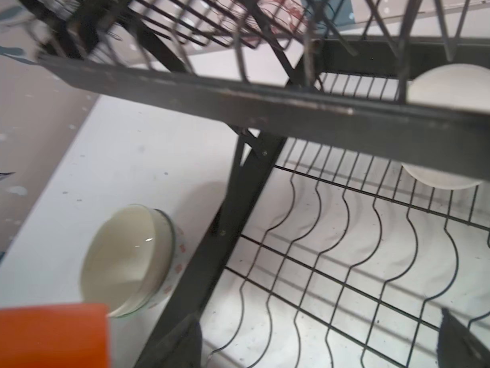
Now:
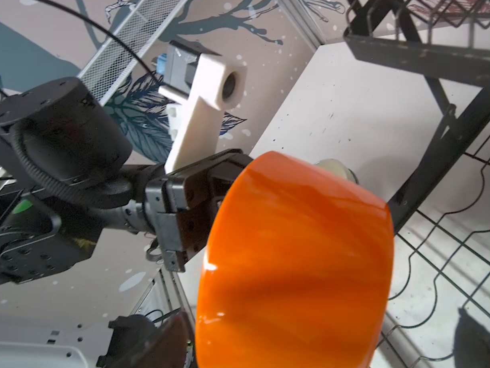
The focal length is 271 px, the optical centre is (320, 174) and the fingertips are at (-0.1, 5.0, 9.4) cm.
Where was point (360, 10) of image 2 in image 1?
[58, 24]
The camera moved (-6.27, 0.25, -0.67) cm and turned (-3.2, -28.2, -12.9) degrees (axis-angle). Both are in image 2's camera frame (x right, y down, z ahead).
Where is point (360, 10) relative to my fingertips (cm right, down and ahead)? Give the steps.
In image 1: (58, 24)
Lens distortion: small
Corrected for the turn = (58, 24) rotated by (3.2, 28.2, 12.9) degrees = (268, 12)
Shift in x = 268 - 360 = -92 px
Pixels from centre = 268 - 320 = -52 px
Depth = (focal length * move right - pixels from centre * move ahead) / shift = (271 * (-6.27) - (-52) * (-0.67)) / (-92) = (-1699.17 - 34.84) / (-92) = -1734.01 / (-92) = 18.8 cm
Right of the camera ≈ 2.8 cm
Down from the camera ≈ -10.7 cm
Offset = (right, down, depth) - fingertips = (2.8, -10.7, 18.8) - (-0.1, 5.0, 9.4) = (2.9, -15.7, 9.4) cm
Would the fingertips close on that exact spot? no
